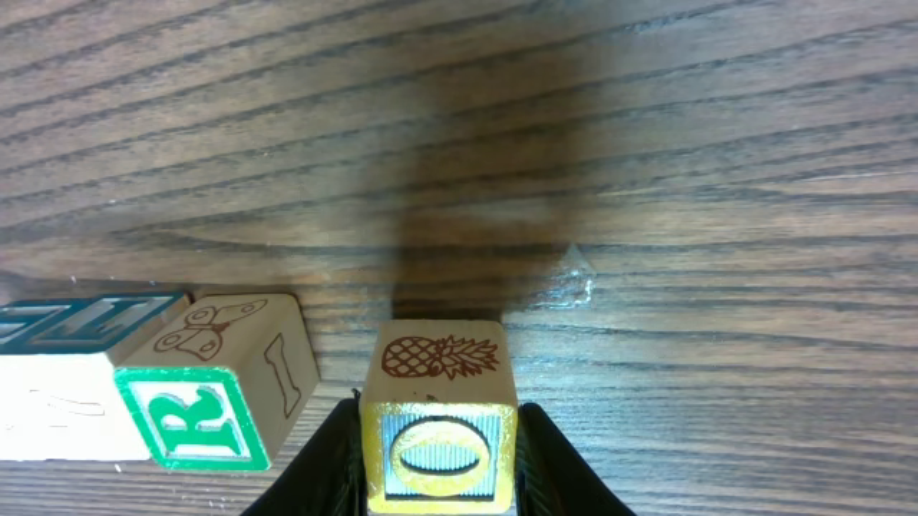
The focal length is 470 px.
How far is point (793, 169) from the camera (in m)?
0.094
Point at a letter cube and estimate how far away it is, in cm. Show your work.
Pixel: (438, 400)
Endpoints: (362, 416), (517, 416)
Apparent size = 517 - 362 = 155 px
True size ≈ 2.8 cm
Distance from the camera = focal length · true size / apparent size = 470 · 2.8 / 155 = 8.5 cm
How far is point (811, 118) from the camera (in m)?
0.090
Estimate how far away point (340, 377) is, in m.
0.131
